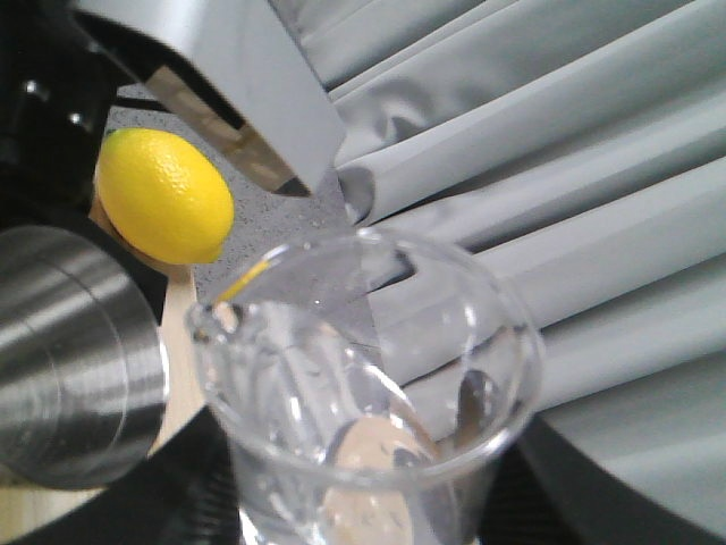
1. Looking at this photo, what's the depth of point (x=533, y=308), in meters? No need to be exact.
0.58 meters or so.
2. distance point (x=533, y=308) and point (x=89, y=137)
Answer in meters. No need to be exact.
roughly 0.51 meters
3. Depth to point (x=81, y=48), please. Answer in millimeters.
Approximately 144 millimeters.
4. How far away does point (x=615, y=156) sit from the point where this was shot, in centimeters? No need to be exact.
Roughly 58 centimeters from the viewpoint.
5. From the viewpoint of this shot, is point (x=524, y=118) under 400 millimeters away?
no
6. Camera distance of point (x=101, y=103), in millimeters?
It's 156 millimeters away.
